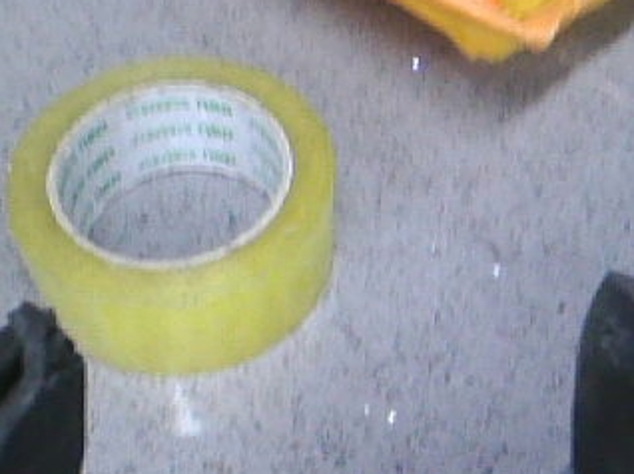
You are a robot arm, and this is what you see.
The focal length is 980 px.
Question: To blur out the tape for privacy, which half of the image can stay sharp, right or left? Return JSON.
Answer: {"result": "right"}

Question: Which side of centre, left or right, is the only one the tape is present in? Return JSON.
Answer: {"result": "left"}

